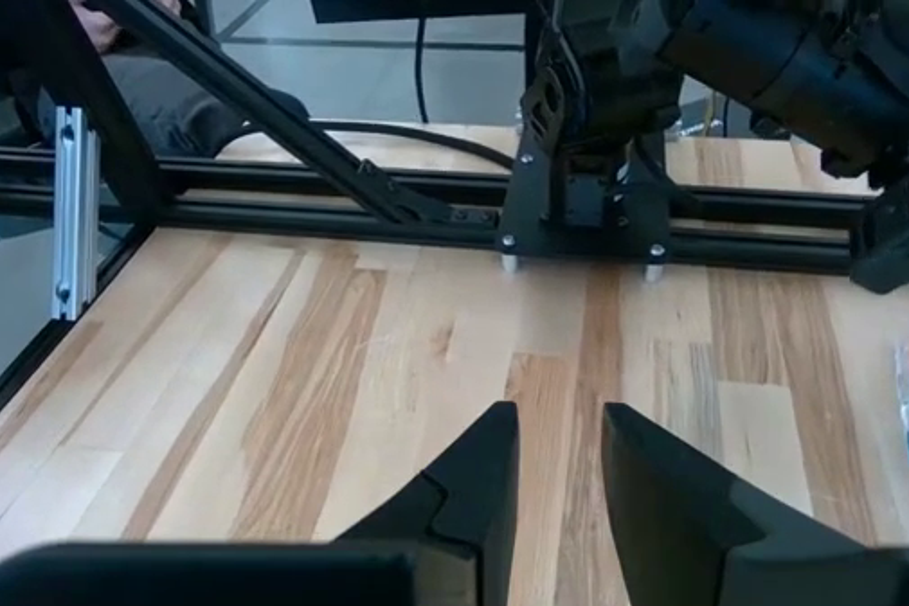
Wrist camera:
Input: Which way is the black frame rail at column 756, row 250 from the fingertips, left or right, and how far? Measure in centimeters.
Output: 17.3 centimeters right
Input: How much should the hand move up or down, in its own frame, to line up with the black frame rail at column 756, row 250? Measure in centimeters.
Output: 4.2 centimeters down
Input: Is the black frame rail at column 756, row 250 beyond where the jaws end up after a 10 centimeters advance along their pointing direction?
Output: yep
